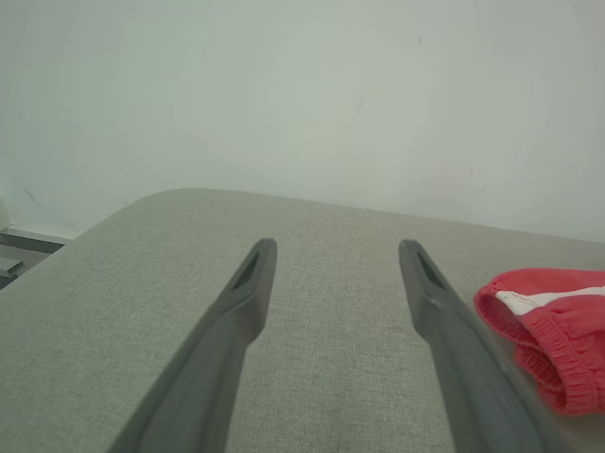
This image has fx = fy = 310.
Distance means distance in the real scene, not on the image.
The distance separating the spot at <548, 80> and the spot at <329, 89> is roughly 37.1 centimetres.
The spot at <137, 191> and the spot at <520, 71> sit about 79.7 centimetres from each other.
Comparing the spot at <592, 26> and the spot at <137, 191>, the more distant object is the spot at <137, 191>.
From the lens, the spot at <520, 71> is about 47.0 centimetres away.
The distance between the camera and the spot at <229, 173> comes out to 65.6 centimetres.
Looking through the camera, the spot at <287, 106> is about 56.9 centimetres away.
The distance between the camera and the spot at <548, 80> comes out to 46.8 centimetres.
